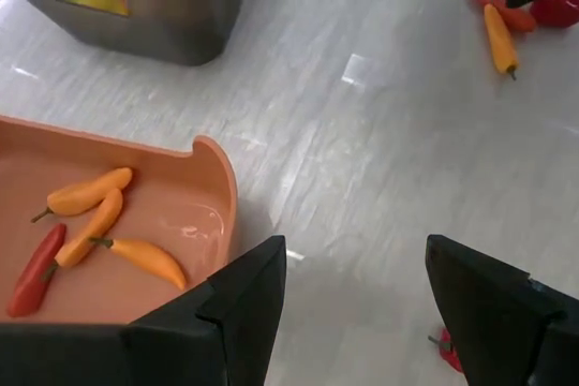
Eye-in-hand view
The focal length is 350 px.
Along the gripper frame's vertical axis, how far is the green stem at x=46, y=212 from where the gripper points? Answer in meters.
Move 0.029 m down.
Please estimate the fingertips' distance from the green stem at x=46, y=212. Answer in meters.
My estimate: 0.217 m.
